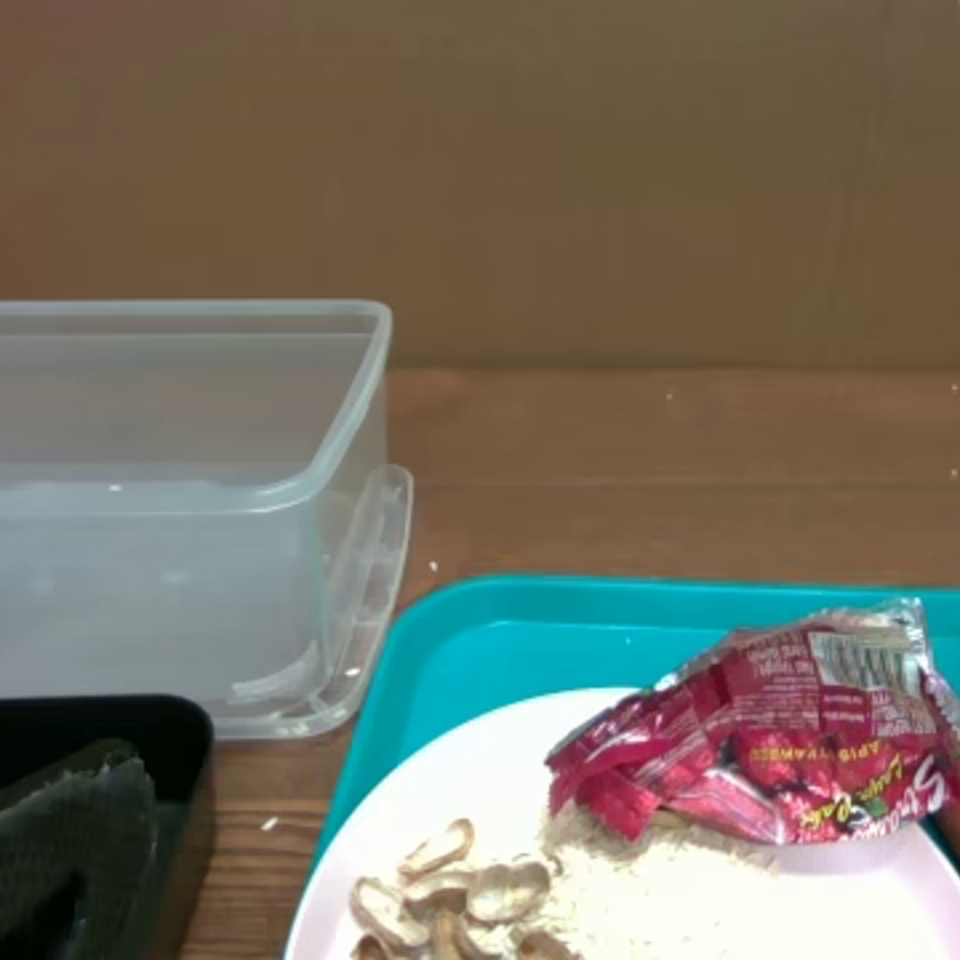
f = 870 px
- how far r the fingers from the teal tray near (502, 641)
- Roughly 26.7 cm
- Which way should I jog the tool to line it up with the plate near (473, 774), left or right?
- Left
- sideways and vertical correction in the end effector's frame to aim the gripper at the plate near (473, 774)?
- 3.1 cm left and 14.0 cm down
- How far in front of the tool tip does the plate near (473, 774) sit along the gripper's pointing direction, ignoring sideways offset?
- Roughly 14.3 cm
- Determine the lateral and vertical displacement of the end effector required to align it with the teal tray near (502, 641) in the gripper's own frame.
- 2.7 cm left and 14.5 cm down
